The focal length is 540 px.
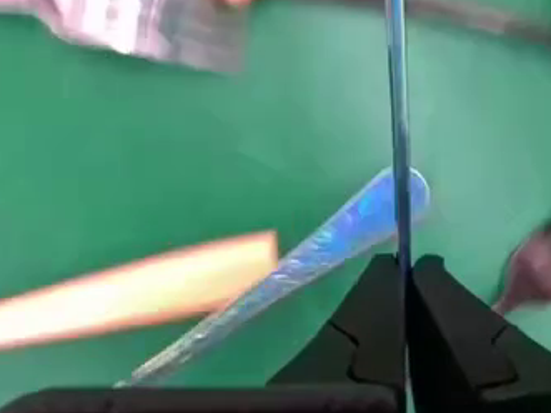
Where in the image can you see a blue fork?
(393,52)

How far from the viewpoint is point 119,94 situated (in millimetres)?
202

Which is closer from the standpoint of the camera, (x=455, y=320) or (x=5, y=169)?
(x=455, y=320)

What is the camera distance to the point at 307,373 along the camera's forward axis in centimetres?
6.3

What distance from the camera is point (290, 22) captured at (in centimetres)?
19.9

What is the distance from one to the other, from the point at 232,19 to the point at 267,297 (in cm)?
10.1

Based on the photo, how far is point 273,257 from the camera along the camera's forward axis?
197 millimetres

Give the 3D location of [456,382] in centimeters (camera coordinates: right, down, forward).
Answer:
(2.2, 2.2, 6.5)

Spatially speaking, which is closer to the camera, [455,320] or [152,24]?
[455,320]

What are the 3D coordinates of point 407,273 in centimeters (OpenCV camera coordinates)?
(2.3, 1.2, 9.3)

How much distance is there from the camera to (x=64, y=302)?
0.20 meters

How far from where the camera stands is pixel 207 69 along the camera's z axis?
197mm

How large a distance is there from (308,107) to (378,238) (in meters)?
0.06

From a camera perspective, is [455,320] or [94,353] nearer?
[455,320]

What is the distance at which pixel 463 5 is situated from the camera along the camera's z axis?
196mm

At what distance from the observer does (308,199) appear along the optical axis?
0.20 metres

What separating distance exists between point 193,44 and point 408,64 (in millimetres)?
79

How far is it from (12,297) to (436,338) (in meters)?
0.17
